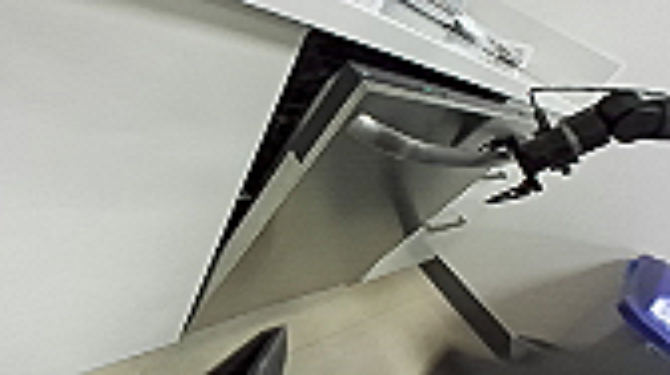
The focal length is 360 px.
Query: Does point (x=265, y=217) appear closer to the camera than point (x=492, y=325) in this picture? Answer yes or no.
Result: Yes
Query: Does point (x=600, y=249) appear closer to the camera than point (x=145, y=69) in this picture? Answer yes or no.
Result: No
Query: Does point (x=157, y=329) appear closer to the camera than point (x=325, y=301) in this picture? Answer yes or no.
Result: Yes
